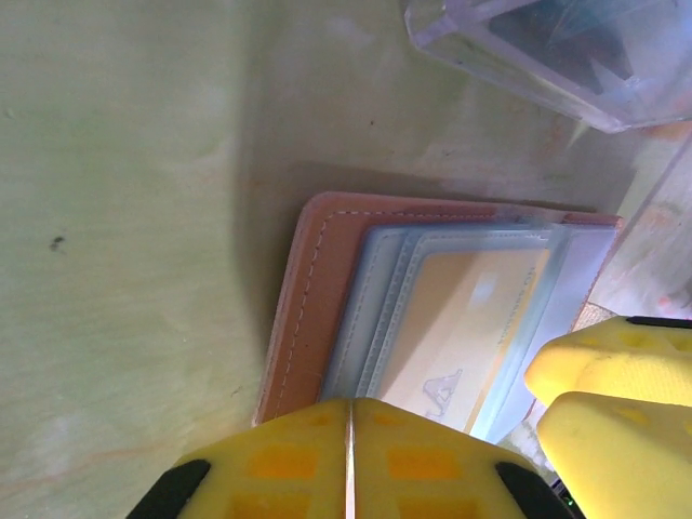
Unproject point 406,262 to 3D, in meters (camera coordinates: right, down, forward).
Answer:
(0.012, 0.001, 0.083)

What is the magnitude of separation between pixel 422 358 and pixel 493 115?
5.9 cm

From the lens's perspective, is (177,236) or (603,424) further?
(603,424)

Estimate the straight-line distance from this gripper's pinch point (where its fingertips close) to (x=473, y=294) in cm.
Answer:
3.8

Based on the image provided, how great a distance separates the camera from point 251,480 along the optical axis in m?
0.060

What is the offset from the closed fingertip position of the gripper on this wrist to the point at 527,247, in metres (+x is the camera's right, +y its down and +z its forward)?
(0.047, -0.033, 0.016)

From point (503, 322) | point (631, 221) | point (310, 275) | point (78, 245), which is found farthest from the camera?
point (631, 221)

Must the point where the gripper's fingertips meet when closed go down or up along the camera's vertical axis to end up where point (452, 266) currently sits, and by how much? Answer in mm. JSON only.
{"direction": "up", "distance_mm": 28}

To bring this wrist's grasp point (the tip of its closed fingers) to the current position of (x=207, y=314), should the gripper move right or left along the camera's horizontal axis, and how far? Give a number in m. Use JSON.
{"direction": "left", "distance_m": 0.024}

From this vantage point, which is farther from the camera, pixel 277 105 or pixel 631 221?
pixel 631 221

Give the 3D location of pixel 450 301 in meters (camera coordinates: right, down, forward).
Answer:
(0.024, 0.010, 0.099)

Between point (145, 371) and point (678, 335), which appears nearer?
point (145, 371)

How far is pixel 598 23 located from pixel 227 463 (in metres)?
0.102

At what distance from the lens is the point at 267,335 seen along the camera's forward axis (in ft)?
0.267

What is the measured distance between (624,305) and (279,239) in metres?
0.281

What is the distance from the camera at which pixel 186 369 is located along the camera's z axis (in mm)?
72

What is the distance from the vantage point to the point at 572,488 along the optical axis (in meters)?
0.094

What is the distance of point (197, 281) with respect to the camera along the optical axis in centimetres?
6.7

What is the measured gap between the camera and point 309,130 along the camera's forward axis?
0.068 metres

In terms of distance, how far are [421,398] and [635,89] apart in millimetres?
101

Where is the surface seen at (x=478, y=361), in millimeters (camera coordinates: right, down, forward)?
(38, 30, 123)

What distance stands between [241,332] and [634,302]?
30.5 centimetres

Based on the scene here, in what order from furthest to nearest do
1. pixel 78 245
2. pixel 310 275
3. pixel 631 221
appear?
1. pixel 631 221
2. pixel 310 275
3. pixel 78 245

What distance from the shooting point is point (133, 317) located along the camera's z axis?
62 mm

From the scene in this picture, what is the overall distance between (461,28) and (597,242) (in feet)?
0.364

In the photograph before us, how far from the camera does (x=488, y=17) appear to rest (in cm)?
7.0

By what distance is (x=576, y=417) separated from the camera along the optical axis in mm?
94
